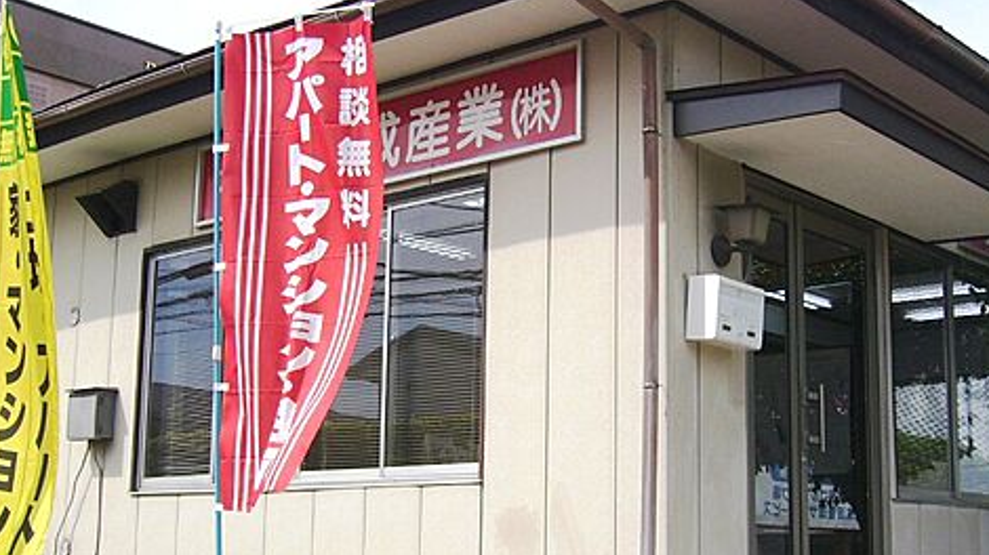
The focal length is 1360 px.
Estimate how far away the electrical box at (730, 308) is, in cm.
584.8
